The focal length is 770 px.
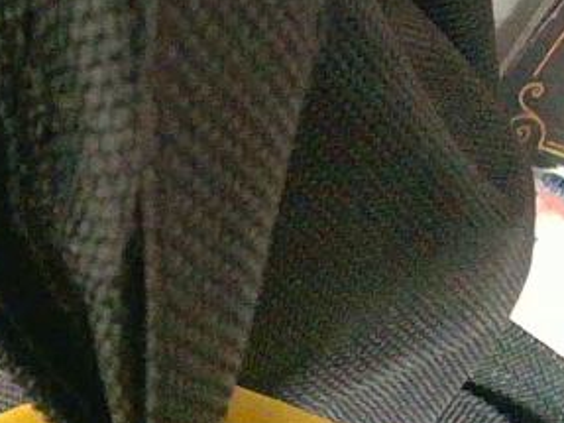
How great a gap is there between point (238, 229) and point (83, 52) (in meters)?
0.018

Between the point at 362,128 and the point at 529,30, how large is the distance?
0.325ft

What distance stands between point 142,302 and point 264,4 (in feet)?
0.078

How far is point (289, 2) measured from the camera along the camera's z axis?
5.9cm

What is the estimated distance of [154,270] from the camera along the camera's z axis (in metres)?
0.055

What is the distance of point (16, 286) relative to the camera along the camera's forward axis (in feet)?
0.197

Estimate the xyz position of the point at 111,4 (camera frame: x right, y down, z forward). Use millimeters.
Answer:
(-11, -14, 50)

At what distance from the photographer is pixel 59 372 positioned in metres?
0.062

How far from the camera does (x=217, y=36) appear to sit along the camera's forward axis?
55mm

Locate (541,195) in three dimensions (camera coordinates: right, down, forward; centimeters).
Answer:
(6.7, -0.5, 21.6)

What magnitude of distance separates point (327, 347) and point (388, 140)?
35mm

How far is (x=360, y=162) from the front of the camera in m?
0.124

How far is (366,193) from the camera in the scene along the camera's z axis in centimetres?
12.6

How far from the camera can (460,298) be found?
0.433ft

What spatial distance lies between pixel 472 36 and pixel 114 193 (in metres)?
0.139

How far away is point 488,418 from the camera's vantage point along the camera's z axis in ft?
0.726

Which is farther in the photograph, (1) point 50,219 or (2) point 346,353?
(2) point 346,353

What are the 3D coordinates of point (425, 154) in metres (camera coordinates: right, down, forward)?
(0.022, -0.009, 0.127)

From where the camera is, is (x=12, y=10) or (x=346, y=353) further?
(x=346, y=353)

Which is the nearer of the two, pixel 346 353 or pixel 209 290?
pixel 209 290

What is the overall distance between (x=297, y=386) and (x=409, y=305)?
0.073 feet
